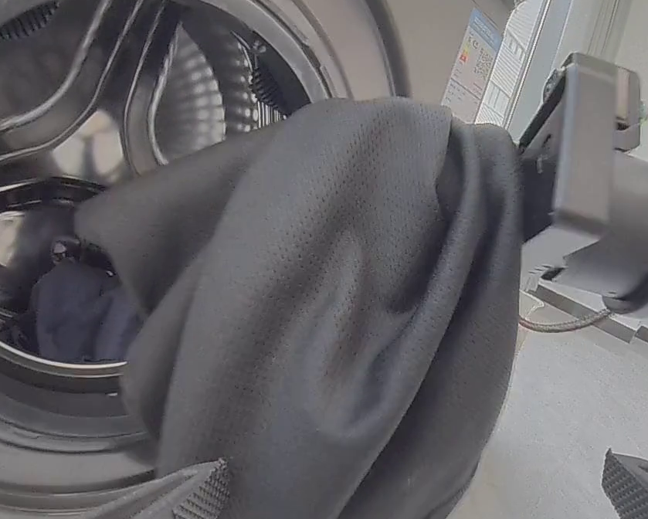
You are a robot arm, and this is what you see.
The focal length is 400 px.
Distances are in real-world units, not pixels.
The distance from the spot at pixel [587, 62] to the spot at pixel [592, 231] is 51mm.
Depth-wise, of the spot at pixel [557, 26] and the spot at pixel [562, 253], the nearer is the spot at pixel [562, 253].
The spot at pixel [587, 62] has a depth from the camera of 92mm.
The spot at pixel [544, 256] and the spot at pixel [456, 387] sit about 47mm from each other.
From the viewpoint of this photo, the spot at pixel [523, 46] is 1652mm away.
